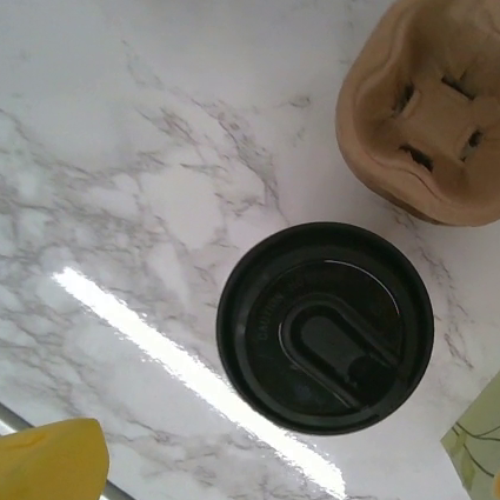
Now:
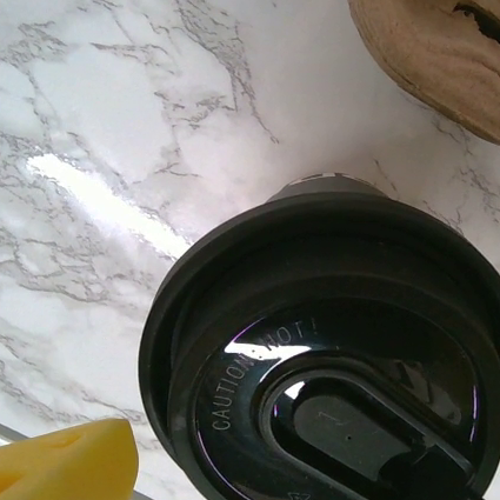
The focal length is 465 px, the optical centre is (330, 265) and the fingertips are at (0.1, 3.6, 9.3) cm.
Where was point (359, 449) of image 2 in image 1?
[337, 351]
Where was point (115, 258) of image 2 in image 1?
[171, 303]
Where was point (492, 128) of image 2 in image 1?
[416, 204]
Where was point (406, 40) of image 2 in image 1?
[365, 159]
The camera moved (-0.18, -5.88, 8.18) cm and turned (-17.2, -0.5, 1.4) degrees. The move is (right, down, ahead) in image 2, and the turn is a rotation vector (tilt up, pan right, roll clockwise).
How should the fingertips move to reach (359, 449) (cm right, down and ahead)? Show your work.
In image 1: (337, 351)
Lens distortion: small
Without the rotation = (337, 351) rotated by (17.2, 0.5, -1.4) degrees = (341, 210)
Shift in y = 210 - 449 = -239 px
Pixels from centre = 210 - 265 = -55 px
Depth = (focal length · move down - pixels from centre · move ahead) / shift = (465 · (-5.88) - (-55) · 8.18) / (-239) = (-2734.2 - (-449.9)) / (-239) = -2284.3 / (-239) = 9.6 cm
Right of the camera = (x - centre x) · depth / focal length = (359 - 330) · 9.6 / 465 = 0.6 cm
Down from the camera = (y - centre y) · depth / focal length = (449 - 265) · 9.6 / 465 = 3.8 cm
From the fingertips = (right, down, depth) - fingertips = (0.6, 3.8, 9.6) - (0.1, 3.6, 9.3) = (0.5, 0.2, 0.3) cm
Would the fingertips close on that exact spot? yes
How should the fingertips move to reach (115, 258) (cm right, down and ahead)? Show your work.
In image 1: (171, 303)
Lens distortion: small
Without the rotation = (171, 303) rotated by (17.2, 0.5, -1.4) degrees = (172, 166)
Shift in y = 166 - 258 = -92 px
Pixels from centre = 166 - 265 = -99 px
Depth = (focal length · move down - pixels from centre · move ahead) / shift = (465 · (-5.88) - (-99) · 8.18) / (-92) = (-2734.2 - (-809.82)) / (-92) = -1924.38 / (-92) = 20.9 cm
Right of the camera = (x - centre x) · depth / focal length = (115 - 330) · 20.9 / 465 = -9.7 cm
Down from the camera = (y - centre y) · depth / focal length = (258 - 265) · 20.9 / 465 = -0.3 cm
From the fingertips = (right, down, depth) - fingertips = (-9.7, -0.3, 20.9) - (0.1, 3.6, 9.3) = (-9.8, -3.9, 11.6) cm
Would the fingertips close on that exact spot? no
